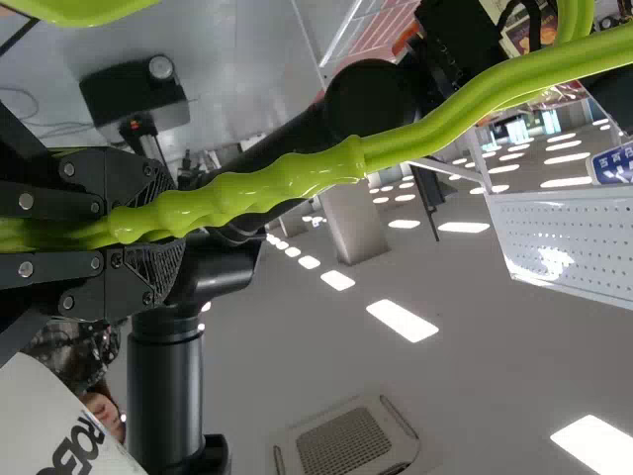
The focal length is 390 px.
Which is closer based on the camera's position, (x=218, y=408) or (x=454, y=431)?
(x=454, y=431)

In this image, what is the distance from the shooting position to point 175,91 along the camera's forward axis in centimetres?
263.8

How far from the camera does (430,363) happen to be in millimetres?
2832

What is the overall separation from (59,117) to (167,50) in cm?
108.3

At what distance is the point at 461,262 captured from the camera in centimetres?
409.4

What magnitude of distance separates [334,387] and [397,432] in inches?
28.72

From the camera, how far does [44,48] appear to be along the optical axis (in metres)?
2.048

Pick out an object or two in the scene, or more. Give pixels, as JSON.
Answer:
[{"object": "basket handle", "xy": [287, 179]}]

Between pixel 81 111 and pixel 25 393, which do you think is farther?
pixel 81 111

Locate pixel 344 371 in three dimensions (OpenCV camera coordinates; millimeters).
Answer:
(232, 1109, 3119)

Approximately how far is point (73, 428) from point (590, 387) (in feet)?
8.708

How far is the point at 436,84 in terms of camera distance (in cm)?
31.1

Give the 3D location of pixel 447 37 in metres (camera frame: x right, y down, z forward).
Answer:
(0.103, -0.154, 0.301)

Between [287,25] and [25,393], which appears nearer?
[25,393]

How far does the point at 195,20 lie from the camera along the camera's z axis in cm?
227.0

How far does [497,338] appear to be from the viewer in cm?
281.9

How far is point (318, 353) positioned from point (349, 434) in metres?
1.068

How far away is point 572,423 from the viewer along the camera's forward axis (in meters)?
2.012
